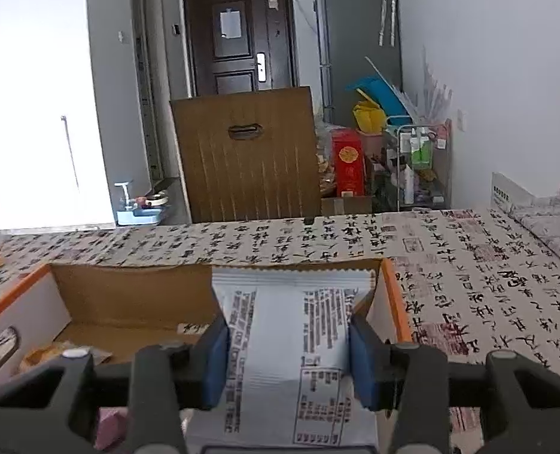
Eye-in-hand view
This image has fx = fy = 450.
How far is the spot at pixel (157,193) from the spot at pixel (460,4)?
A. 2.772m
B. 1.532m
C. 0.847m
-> A.
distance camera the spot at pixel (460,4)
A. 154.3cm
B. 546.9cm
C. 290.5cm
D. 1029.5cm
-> A.
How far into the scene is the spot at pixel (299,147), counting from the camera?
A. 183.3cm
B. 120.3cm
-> B.
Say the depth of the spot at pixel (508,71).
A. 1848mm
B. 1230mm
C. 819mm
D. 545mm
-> B.
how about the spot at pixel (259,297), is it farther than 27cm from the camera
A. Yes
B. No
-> B.
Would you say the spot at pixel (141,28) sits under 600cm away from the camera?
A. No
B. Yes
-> B.
